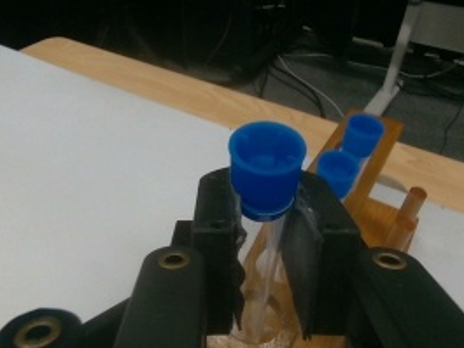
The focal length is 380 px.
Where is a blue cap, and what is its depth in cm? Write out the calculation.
Location: (267, 149)
Edge pixels: (264, 121), (274, 218)
Size in pixels = √((274 − 264)² + (218 − 121)²) = 98 px
True size ≈ 2.0 cm
Distance = focal length × true size / size in pixels = 380 × 2.0 / 98 = 7.8 cm
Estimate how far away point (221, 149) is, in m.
0.361
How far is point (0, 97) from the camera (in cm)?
43.6
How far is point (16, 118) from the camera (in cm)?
40.4
